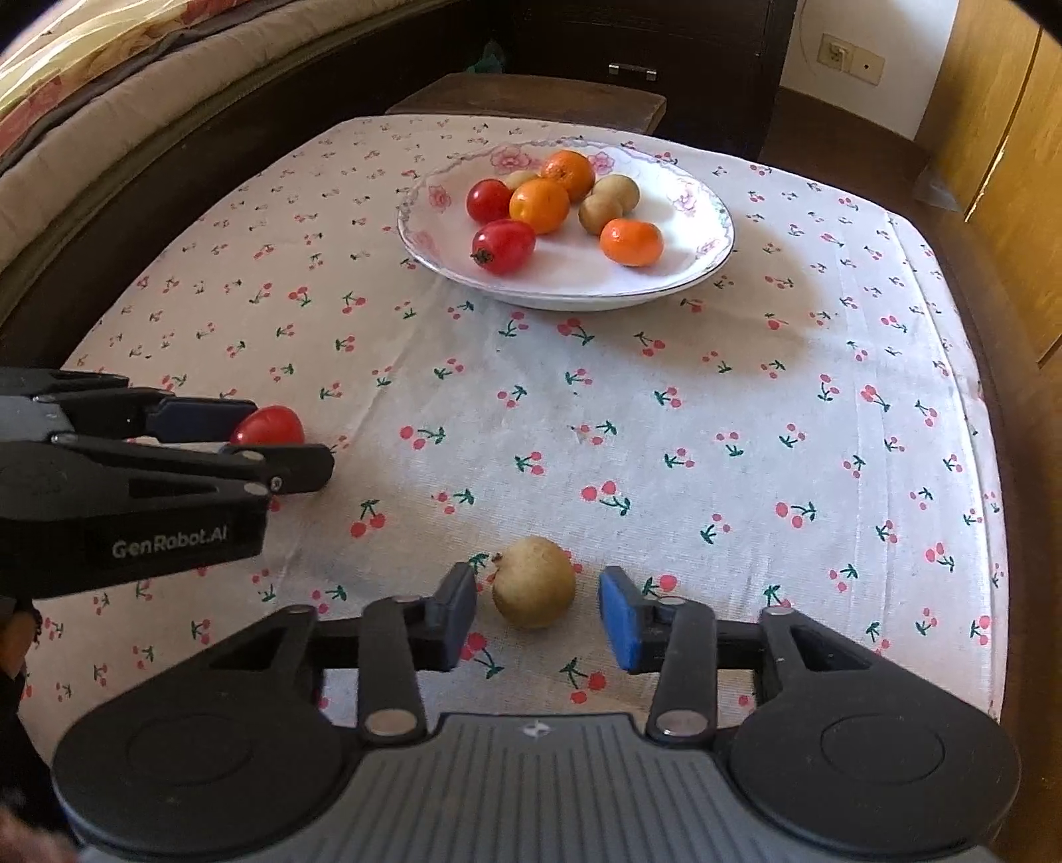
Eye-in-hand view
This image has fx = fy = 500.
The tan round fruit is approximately 2.5 centimetres in width.
